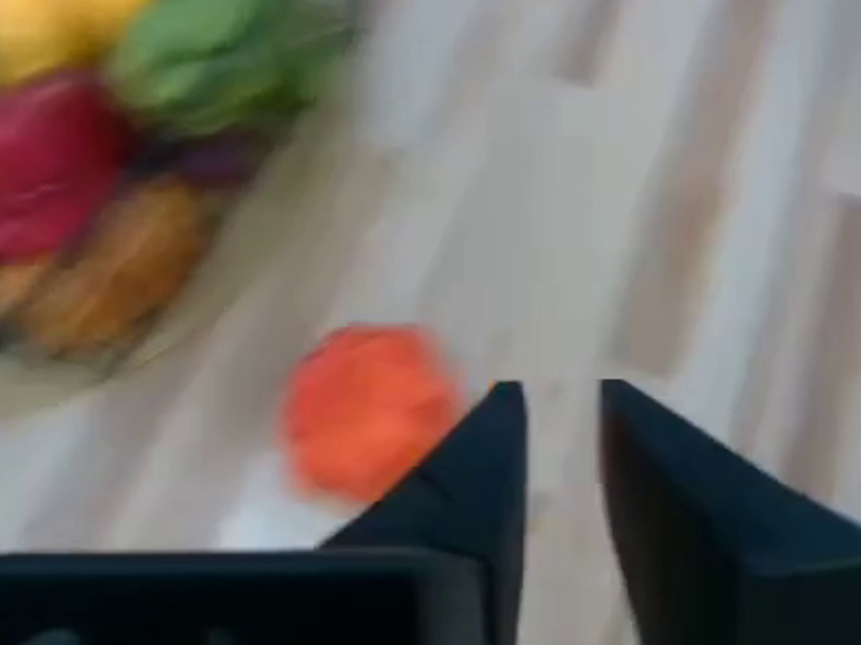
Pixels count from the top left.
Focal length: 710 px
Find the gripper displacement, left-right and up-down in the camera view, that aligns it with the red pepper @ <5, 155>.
203 mm left; 11 mm up
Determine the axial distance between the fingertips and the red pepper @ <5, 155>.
around 179 mm
